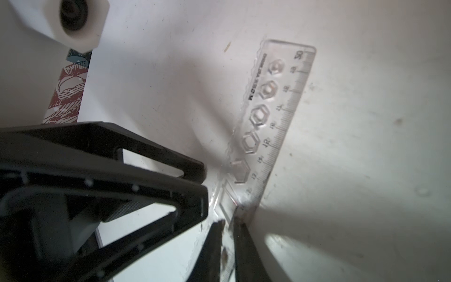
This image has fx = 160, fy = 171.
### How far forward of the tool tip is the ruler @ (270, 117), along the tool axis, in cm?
2.5cm.

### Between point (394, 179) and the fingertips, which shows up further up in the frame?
Point (394, 179).

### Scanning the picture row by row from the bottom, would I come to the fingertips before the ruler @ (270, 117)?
Yes.

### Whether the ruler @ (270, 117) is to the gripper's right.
Yes.

